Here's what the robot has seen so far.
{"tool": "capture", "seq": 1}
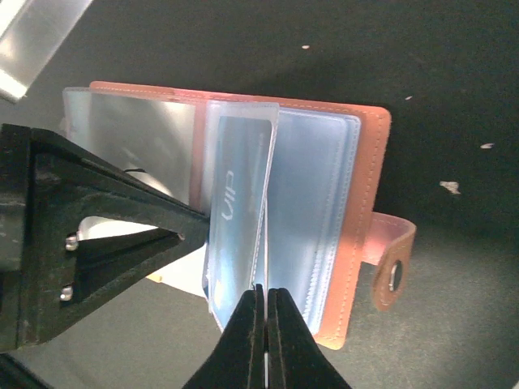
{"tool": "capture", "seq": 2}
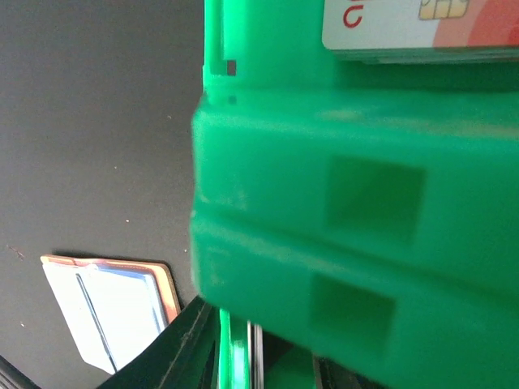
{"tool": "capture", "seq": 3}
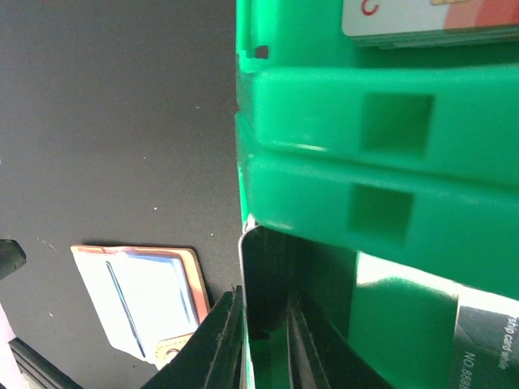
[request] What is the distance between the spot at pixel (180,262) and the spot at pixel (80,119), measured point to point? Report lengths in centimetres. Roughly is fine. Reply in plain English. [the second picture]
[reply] The real-world distance between the spot at pixel (180,262) and the spot at pixel (80,119) is approximately 10 cm.
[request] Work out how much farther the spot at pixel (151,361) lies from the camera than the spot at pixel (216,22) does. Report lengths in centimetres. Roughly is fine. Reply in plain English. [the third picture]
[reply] The depth offset of the spot at pixel (151,361) relative to the spot at pixel (216,22) is 12 cm.
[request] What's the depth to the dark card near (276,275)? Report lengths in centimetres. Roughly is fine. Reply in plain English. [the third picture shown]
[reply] The scene depth at the dark card near (276,275) is 9 cm.
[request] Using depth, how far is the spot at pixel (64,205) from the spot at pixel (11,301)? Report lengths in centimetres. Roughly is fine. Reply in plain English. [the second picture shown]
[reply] Taking depth into account, the spot at pixel (64,205) and the spot at pixel (11,301) are 25 cm apart.
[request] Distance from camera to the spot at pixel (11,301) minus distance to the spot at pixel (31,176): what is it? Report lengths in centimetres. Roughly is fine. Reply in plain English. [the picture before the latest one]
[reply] Relative to the spot at pixel (31,176), the spot at pixel (11,301) is further back by 14 cm.
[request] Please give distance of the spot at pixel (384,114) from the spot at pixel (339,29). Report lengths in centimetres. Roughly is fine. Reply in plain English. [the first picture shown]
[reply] The distance from the spot at pixel (384,114) to the spot at pixel (339,29) is 4 cm.
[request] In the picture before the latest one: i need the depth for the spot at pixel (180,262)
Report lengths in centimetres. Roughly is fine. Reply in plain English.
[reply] The scene depth at the spot at pixel (180,262) is 17 cm.
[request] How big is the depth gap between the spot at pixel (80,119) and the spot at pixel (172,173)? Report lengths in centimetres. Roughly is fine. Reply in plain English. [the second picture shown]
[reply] The depth offset of the spot at pixel (80,119) relative to the spot at pixel (172,173) is 3 cm.
